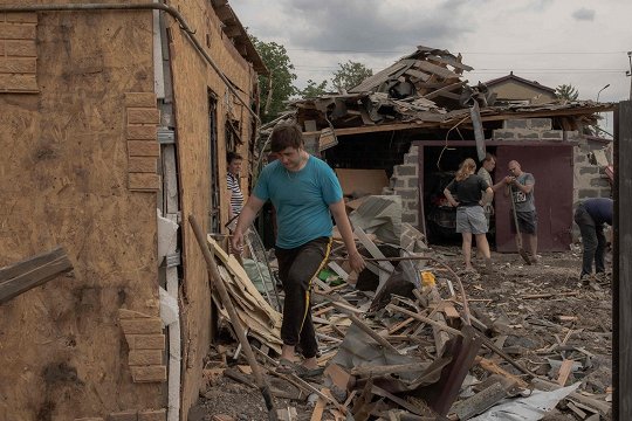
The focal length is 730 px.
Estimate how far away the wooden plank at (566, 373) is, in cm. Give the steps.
Edge pixels: (570, 359), (560, 385)
Physical size ≈ 24.5 cm
Size in the image = √((570 − 560)² + (385 − 359)²) = 28 px
Distance from the camera = focal length × physical size / size in the image = 730 × 24.5 / 28 = 638.8 cm
